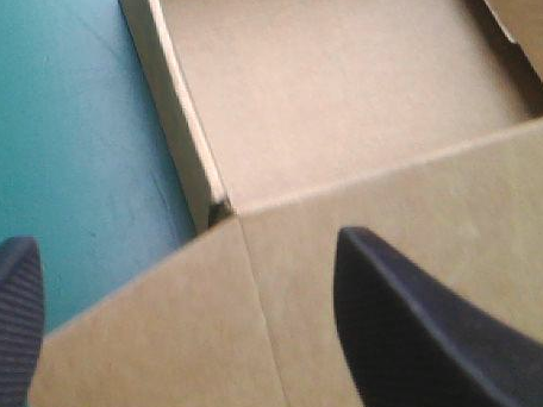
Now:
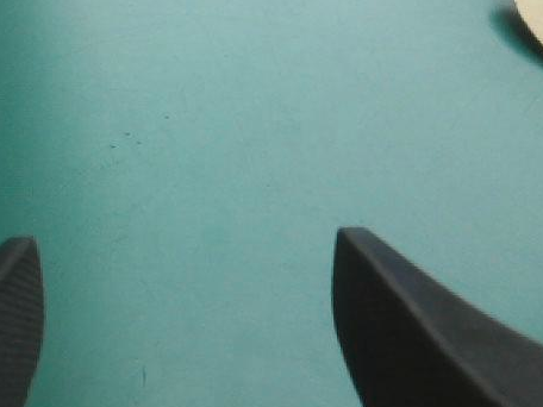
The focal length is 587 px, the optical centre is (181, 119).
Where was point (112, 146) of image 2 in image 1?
hidden
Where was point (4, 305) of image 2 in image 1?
on the gripper
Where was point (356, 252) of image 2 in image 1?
on the gripper
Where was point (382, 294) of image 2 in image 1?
on the gripper
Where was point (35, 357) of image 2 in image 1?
on the gripper
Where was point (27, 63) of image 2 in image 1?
out of view
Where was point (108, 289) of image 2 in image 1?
out of view
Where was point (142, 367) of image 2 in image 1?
out of view
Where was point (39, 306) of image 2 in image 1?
on the gripper
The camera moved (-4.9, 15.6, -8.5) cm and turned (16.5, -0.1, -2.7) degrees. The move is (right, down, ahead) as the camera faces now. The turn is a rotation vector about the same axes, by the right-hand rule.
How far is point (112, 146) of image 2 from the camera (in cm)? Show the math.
Same point in image 1: hidden, so can't triangulate
Estimated depth: about 34.7 cm
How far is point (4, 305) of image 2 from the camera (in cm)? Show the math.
Same point in image 1: it moves with the camera, so can't triangulate
Estimated depth: about 9.8 cm
